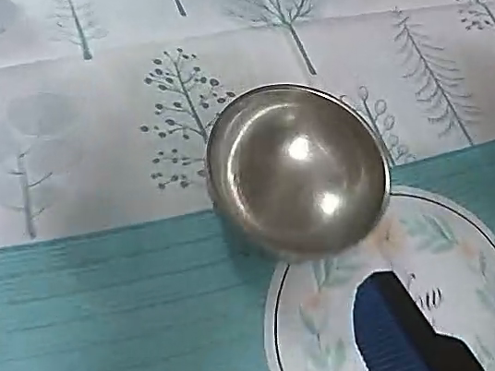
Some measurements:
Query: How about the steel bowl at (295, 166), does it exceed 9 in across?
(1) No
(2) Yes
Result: 1
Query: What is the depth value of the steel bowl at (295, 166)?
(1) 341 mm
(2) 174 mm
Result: 1
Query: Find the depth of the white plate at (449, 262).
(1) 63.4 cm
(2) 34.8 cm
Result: 2
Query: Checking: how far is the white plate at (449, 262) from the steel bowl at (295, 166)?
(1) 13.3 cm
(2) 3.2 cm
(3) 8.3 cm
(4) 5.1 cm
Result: 1
